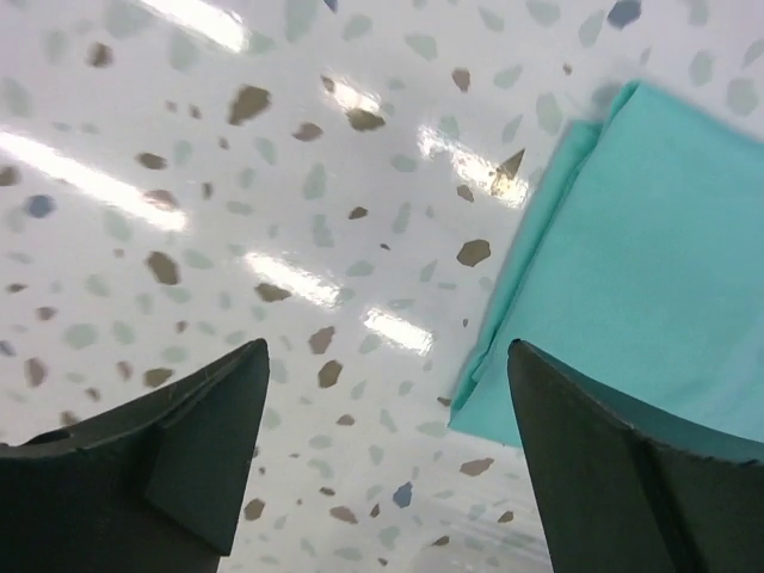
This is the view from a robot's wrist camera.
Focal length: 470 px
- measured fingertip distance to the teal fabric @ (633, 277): 163 mm
